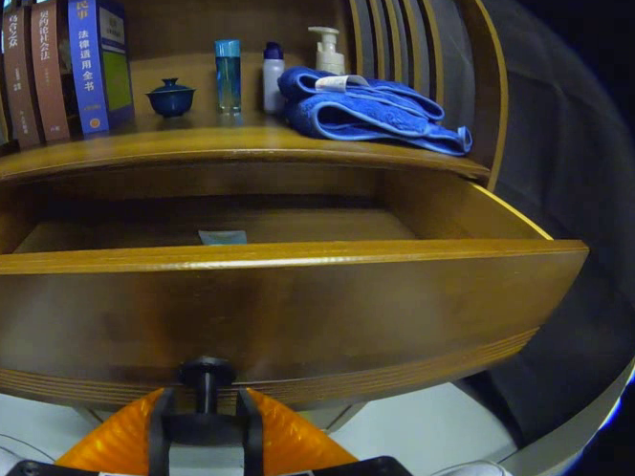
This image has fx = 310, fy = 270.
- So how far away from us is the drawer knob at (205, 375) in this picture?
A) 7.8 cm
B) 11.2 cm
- B
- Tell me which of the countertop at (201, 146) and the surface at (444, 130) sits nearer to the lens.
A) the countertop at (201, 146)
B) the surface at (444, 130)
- A
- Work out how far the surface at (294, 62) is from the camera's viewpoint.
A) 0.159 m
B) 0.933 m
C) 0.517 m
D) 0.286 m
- C
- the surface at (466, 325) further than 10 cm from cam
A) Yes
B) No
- A
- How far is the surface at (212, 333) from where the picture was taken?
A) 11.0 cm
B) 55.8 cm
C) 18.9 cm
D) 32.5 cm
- A
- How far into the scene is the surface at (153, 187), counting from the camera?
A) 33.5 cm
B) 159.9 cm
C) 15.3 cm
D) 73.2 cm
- A
